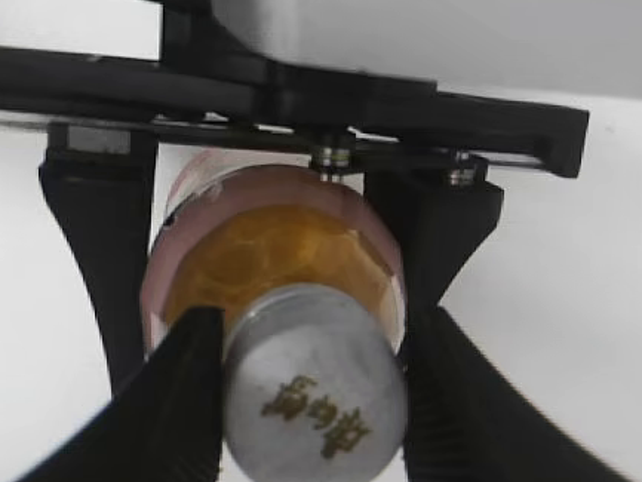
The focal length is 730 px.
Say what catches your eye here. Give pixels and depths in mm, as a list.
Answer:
- cap (313, 399): 112 mm

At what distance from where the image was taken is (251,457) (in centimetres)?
11.3

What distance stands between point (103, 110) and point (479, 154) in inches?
3.79

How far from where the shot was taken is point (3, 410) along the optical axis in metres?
0.319

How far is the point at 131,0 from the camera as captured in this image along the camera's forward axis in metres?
0.303

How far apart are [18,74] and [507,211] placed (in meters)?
0.242

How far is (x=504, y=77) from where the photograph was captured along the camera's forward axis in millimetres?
105

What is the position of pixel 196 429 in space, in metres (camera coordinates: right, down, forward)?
(-0.016, 0.024, 0.095)

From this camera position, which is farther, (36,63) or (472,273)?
(472,273)

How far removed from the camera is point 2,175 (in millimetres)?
305

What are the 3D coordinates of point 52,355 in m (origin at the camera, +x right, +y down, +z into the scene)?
(-0.116, 0.049, 0.319)

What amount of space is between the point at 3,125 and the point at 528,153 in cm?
13.5

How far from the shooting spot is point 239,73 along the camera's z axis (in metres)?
0.151

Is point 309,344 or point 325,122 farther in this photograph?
point 325,122

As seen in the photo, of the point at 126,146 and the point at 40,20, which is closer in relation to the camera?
the point at 126,146

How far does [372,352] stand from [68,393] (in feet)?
0.803

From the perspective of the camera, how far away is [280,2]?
0.094 m

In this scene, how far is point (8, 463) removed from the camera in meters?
0.323
